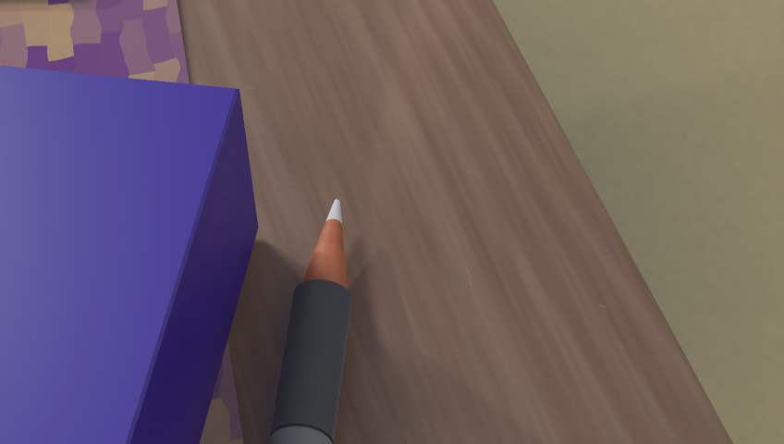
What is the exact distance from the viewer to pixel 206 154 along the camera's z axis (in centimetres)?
37.1

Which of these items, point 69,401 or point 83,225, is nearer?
point 69,401

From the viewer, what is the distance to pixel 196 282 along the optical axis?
362 millimetres

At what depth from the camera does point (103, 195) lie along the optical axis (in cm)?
36.2

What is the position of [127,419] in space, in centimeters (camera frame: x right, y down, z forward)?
(-5.8, 4.4, 32.0)

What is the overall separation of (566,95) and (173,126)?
1439 millimetres

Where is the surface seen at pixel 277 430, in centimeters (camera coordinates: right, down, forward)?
(-2.9, 5.4, 37.3)

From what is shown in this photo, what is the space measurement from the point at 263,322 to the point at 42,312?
0.283ft

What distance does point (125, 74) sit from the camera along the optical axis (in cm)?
47.5

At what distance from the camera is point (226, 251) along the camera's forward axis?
39.2 cm

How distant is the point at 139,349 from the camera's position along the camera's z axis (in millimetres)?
332

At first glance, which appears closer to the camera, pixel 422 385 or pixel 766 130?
pixel 422 385

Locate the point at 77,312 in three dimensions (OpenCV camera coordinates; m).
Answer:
(-0.074, 0.021, 0.339)

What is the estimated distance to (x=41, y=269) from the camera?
34.8 cm

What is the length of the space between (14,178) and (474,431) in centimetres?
13.7

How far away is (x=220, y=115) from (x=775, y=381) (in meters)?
1.232

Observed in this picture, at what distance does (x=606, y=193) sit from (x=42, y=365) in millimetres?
1392

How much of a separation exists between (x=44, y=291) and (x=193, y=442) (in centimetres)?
6.1

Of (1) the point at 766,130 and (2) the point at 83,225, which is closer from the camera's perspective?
(2) the point at 83,225

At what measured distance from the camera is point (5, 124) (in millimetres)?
379

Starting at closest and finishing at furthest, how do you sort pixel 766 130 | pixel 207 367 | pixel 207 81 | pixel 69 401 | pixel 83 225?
1. pixel 69 401
2. pixel 83 225
3. pixel 207 367
4. pixel 207 81
5. pixel 766 130

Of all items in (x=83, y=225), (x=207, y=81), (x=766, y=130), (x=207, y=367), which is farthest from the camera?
(x=766, y=130)

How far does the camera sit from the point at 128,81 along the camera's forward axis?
38.8cm
